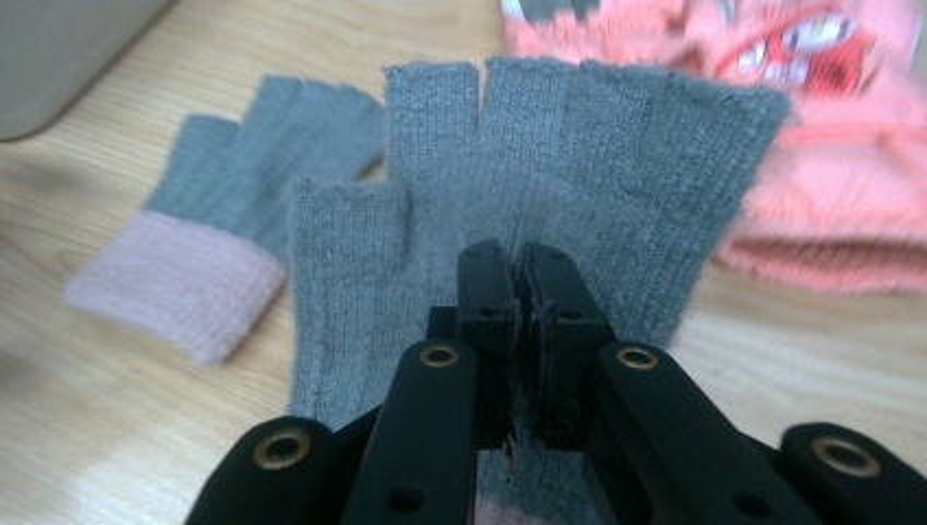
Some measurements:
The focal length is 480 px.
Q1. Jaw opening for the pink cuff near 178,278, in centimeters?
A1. Looks like 5.1 cm.

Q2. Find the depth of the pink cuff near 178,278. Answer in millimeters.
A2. Close to 196 mm.

